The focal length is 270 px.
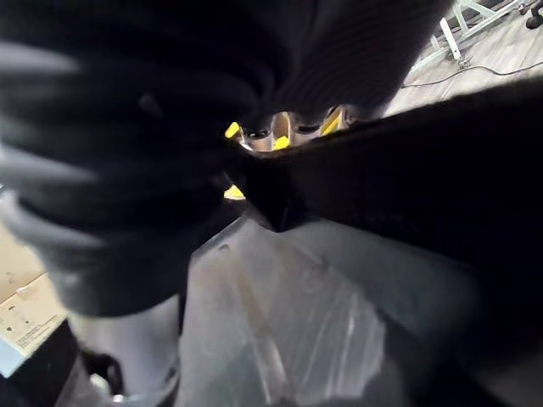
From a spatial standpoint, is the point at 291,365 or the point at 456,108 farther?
the point at 291,365

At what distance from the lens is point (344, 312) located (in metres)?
0.113

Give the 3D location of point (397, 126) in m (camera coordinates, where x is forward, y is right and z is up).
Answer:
(0.066, 0.034, 0.022)

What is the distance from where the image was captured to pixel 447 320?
85 mm

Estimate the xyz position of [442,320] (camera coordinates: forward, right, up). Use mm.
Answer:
(86, 59, -34)

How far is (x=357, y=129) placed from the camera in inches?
3.08

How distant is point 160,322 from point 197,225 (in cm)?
3.0

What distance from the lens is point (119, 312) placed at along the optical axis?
6.6 cm

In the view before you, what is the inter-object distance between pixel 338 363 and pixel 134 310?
0.247 feet

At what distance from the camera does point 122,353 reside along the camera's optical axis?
7.1cm

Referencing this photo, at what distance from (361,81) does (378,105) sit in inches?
0.71

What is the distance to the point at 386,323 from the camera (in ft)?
0.323

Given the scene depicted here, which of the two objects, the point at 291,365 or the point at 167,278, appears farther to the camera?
the point at 291,365

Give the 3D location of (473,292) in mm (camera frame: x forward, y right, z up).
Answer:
(86, 69, -24)

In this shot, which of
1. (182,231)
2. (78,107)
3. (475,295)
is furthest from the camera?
(475,295)

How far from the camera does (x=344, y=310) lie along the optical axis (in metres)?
0.114

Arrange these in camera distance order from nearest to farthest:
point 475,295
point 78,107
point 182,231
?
point 78,107
point 182,231
point 475,295

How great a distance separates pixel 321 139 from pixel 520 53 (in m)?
1.818

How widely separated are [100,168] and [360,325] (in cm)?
10.2

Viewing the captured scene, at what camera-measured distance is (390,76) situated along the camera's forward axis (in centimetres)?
7.7

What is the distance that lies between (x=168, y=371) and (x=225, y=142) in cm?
7.0

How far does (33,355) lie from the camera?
0.211 feet

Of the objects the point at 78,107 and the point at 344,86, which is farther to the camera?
the point at 344,86
